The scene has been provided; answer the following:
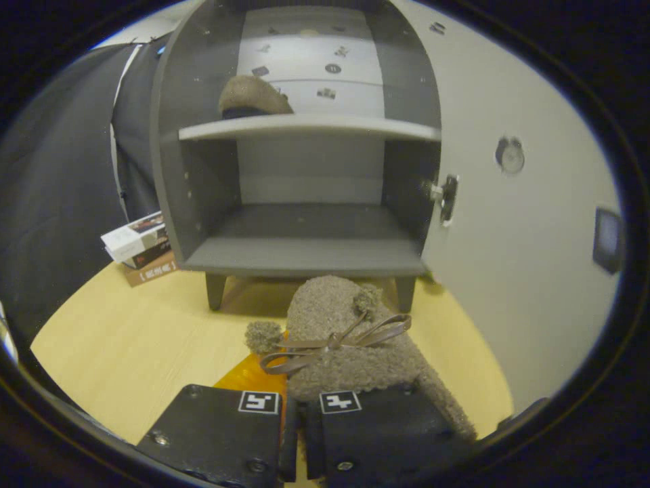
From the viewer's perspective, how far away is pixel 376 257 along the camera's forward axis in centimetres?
27.8

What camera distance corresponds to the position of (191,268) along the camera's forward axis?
0.815 feet

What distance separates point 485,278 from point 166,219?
1.124 ft

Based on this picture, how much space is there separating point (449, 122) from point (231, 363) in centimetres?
43.4

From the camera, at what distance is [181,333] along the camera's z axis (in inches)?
10.71

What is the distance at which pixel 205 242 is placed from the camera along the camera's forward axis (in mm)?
294

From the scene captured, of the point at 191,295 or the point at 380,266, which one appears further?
the point at 191,295

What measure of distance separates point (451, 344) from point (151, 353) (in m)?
0.46

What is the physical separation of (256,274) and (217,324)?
0.15 meters

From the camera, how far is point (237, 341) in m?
0.28

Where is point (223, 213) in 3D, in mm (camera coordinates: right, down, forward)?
(-180, -65, 364)

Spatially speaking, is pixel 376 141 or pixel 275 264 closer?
pixel 275 264

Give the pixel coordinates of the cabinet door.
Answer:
(520, 223)

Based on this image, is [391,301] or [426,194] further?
[391,301]

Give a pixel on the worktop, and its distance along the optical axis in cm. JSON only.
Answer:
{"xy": [128, 346], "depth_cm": 21.2}

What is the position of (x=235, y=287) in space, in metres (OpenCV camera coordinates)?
(-0.175, 0.097, 0.404)

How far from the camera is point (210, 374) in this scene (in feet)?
0.69

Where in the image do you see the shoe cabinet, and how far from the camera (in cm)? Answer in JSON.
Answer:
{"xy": [303, 169], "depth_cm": 44.5}

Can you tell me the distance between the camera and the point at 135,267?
352 millimetres

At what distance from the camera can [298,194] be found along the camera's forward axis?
473 millimetres
